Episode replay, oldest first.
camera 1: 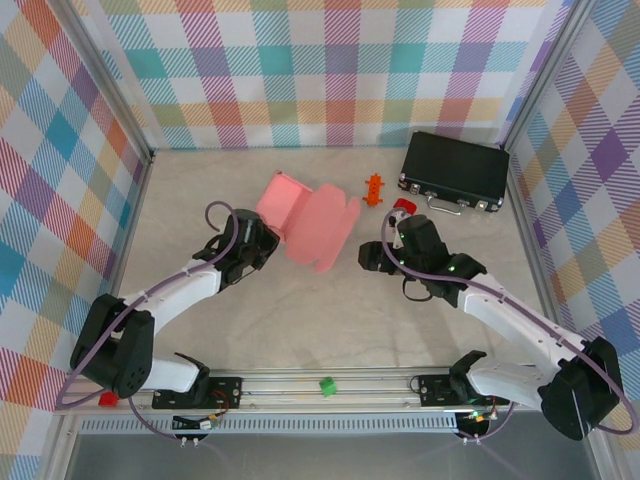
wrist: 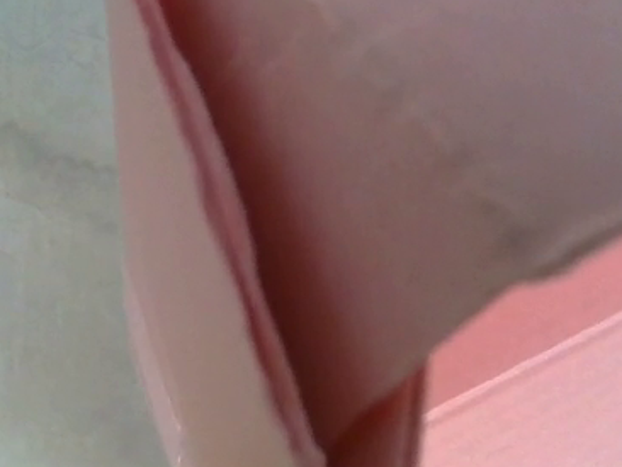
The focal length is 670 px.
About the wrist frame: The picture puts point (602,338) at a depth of 0.166 metres.
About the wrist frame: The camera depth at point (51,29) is 0.181 metres.
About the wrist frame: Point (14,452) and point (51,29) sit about 0.118 metres from each other.
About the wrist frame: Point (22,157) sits 0.174 metres from the camera.
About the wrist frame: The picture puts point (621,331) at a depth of 0.168 metres.
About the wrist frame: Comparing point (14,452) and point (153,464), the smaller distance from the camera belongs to point (14,452).
